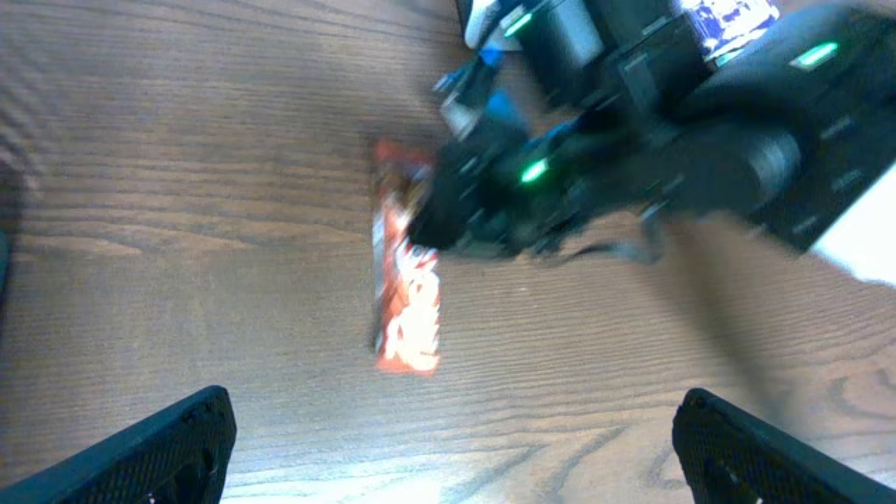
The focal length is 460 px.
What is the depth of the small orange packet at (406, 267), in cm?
39.0
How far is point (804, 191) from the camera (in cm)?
15.7
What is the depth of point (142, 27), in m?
0.365
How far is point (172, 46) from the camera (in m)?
0.367
